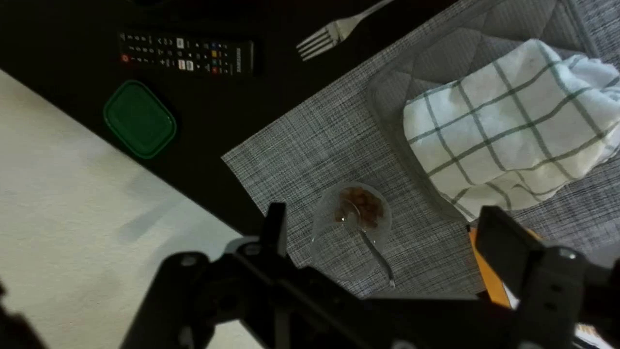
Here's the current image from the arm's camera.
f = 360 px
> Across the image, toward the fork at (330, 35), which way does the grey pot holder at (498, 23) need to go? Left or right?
left
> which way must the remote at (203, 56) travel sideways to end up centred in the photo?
right
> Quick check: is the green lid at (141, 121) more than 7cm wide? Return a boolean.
true
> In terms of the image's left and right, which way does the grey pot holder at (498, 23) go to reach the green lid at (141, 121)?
left
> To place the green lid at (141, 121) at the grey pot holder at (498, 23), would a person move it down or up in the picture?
up
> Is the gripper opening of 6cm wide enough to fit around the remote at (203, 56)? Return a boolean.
true
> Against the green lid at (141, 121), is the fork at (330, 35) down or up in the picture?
up
